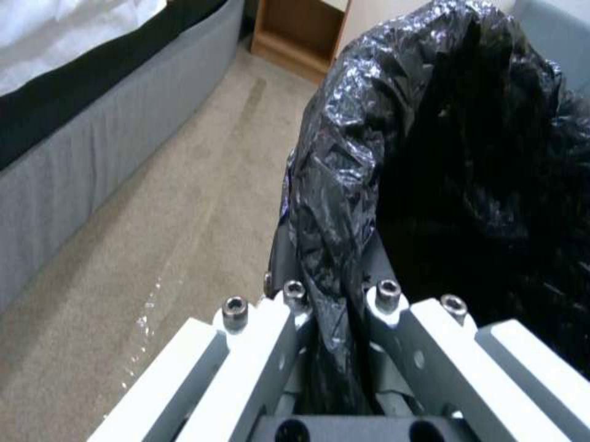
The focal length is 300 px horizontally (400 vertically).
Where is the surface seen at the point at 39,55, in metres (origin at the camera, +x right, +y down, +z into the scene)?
(-0.277, -0.134, 0.321)

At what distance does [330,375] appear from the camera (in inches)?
3.54

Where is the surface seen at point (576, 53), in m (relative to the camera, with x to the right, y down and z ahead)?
(1.375, -0.613, 1.469)

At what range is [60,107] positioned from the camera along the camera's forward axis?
1.374 ft

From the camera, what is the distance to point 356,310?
9.4 centimetres

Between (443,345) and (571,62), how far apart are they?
2.034 metres

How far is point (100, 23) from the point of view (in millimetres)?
400

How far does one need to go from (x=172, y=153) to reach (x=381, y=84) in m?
0.771

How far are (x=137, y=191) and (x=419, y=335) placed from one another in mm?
715

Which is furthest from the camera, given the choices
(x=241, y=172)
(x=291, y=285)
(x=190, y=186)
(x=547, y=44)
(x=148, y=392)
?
(x=547, y=44)

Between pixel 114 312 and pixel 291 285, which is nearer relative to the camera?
pixel 291 285

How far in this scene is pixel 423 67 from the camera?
0.443 feet

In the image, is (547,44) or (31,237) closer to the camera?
(31,237)

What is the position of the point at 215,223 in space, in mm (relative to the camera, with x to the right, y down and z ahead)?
(-184, 6, 695)

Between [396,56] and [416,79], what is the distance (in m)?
0.013

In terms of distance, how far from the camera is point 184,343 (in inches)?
3.09

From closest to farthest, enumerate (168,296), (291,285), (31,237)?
(291,285)
(31,237)
(168,296)

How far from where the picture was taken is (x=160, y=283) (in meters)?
0.558

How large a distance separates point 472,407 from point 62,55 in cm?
46.4

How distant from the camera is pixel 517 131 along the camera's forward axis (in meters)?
0.178

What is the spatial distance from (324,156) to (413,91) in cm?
5.5

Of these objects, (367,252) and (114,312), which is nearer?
(367,252)

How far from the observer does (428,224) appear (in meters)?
0.206
